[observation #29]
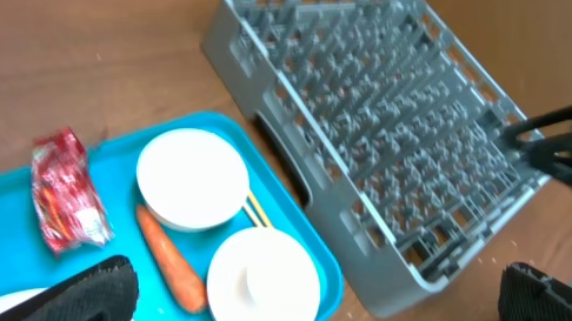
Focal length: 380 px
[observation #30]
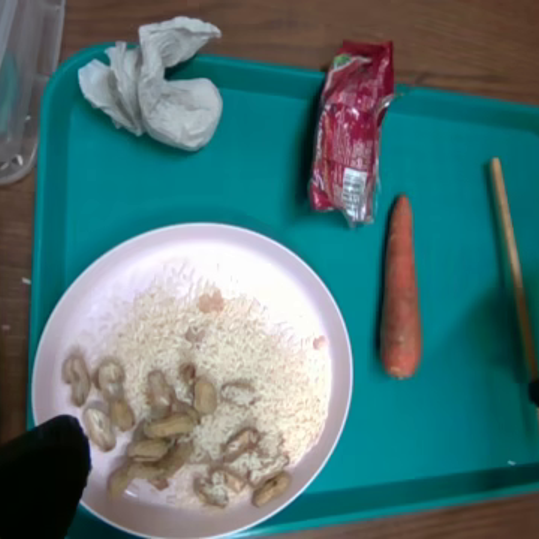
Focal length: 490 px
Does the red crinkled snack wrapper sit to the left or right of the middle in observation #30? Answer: right
